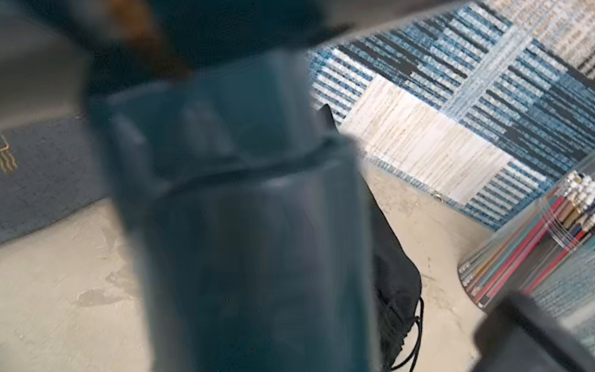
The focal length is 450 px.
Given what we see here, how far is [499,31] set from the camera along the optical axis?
58.9cm

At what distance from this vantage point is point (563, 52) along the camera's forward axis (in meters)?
0.596

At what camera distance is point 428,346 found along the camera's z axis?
51.7cm

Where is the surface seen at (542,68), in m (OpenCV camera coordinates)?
(0.333, -0.150, 0.613)

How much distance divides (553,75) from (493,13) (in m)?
0.127

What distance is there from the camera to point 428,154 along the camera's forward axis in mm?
713

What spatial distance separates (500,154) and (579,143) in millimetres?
112

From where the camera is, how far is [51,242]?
367mm

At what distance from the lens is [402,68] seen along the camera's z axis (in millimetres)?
632

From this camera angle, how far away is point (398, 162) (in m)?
0.726

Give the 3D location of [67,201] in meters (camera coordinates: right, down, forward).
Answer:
(-0.201, 0.013, 0.394)

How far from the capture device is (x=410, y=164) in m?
0.727

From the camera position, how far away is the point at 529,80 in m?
0.626

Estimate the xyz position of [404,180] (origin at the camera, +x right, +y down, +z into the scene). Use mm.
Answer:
(169, -9, 717)
